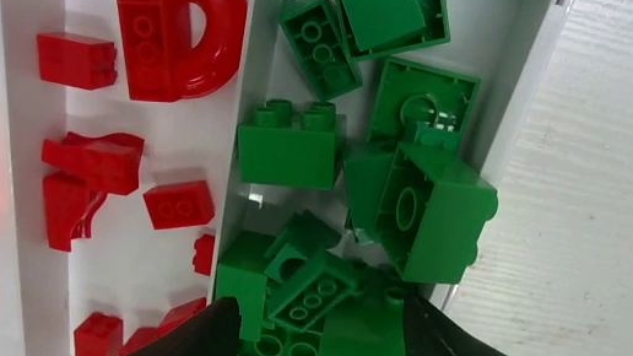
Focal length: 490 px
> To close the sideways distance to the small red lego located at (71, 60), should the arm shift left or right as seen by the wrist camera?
left
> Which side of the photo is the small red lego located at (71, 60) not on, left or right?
right
